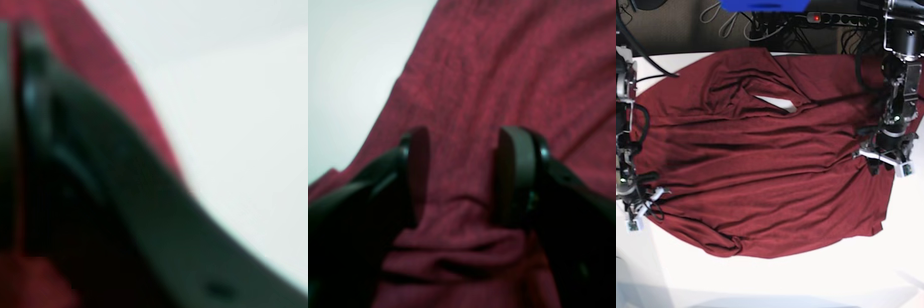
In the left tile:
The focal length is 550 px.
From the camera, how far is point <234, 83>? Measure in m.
0.160m
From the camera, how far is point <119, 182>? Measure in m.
0.076m
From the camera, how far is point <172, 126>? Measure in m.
0.151m
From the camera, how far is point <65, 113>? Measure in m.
0.088m
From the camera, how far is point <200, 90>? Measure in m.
0.156m
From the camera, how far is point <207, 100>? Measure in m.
0.156m
